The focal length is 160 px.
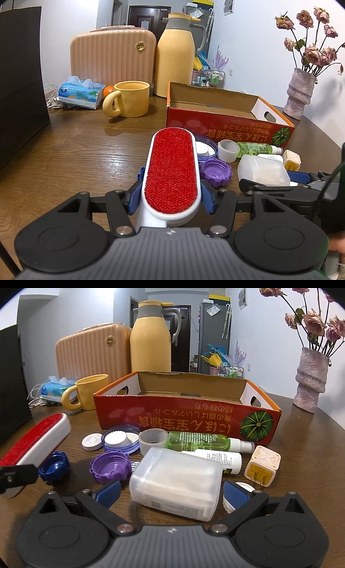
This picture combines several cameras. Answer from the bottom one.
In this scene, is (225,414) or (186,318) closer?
(225,414)

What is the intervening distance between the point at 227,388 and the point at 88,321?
9.797ft

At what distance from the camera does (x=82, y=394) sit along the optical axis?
34.7 centimetres

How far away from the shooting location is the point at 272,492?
173 mm

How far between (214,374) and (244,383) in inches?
88.84

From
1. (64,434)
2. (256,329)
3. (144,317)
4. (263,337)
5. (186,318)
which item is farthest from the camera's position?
(186,318)

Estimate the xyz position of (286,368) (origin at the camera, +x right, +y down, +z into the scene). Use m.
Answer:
(0.813, -0.539, 0.836)

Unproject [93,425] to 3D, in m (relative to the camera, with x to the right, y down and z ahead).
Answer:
(-0.169, -0.039, 0.309)

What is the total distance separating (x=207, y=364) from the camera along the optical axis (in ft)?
8.574

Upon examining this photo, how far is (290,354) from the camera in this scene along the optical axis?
756 mm

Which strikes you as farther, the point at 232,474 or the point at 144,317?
the point at 144,317

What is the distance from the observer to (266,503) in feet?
0.248

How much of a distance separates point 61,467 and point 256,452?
260mm

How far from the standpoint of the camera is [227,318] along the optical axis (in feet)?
6.854

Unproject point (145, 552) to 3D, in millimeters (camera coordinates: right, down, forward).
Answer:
(-9, 35, 43)

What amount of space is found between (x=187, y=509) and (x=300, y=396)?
61.2 centimetres

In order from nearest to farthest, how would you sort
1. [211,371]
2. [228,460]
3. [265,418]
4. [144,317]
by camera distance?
1. [228,460]
2. [265,418]
3. [144,317]
4. [211,371]

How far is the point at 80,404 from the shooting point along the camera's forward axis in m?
0.371

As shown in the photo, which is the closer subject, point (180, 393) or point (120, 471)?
point (120, 471)

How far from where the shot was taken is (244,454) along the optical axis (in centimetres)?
23.5

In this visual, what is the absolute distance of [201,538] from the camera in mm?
50

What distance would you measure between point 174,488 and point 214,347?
2.802 m

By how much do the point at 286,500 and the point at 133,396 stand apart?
0.238 meters
